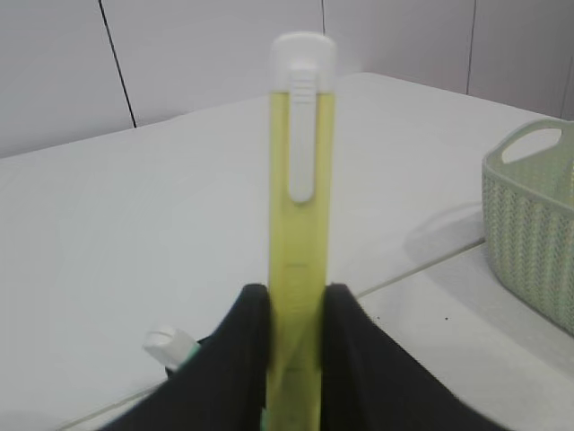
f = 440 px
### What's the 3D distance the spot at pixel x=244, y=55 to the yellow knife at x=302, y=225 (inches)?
31.0 inches

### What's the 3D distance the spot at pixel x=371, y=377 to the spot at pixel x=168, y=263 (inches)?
13.7 inches

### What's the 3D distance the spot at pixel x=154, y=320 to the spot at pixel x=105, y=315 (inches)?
1.7 inches

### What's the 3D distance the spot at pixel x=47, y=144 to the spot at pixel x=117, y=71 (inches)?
6.6 inches

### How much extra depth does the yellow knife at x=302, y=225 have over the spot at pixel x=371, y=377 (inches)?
1.1 inches

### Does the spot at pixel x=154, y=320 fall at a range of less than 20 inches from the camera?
yes

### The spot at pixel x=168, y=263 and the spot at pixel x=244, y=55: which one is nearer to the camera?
the spot at pixel x=168, y=263

